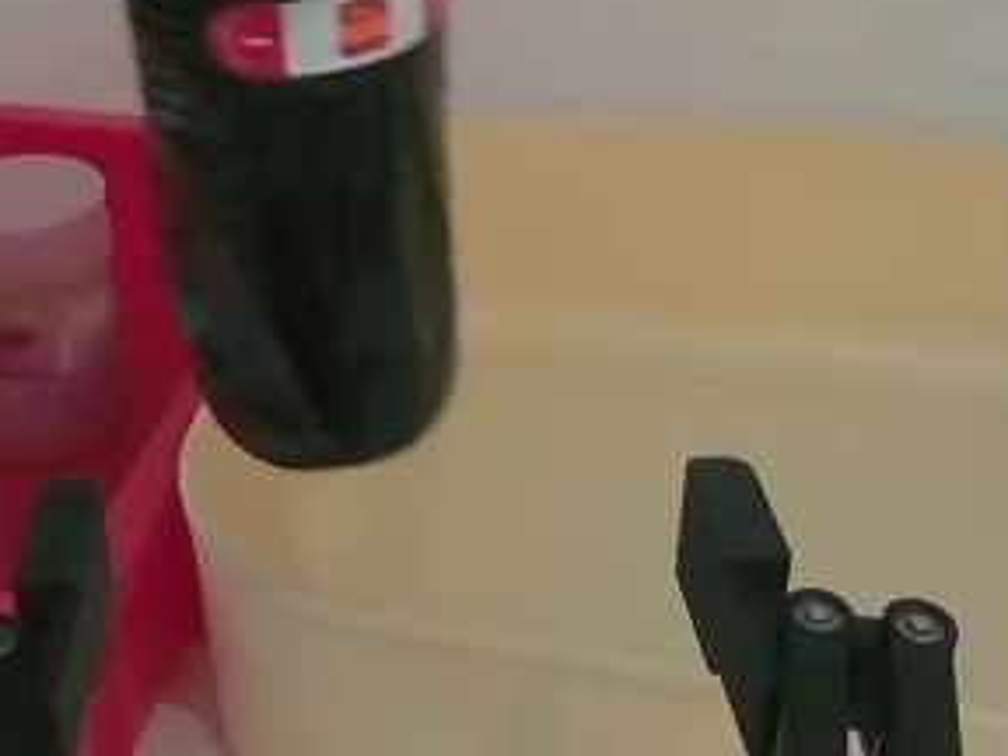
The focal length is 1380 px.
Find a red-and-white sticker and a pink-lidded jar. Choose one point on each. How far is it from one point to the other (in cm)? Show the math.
Red-and-white sticker: at (365, 26), depth: about 17.0 cm
Pink-lidded jar: at (22, 225), depth: about 37.1 cm
Offset in the image plane: about 9.2 cm
Depth offset = 37.1 - 17.0 = 20.1 cm
Straight-line distance = sqrt(offset in the image plane^2 + depth offset^2) = sqrt(9.2^2 + 20.1^2) = 22.1 cm
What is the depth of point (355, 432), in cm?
20.0
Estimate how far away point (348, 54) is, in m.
0.17
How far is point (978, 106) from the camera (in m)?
0.47
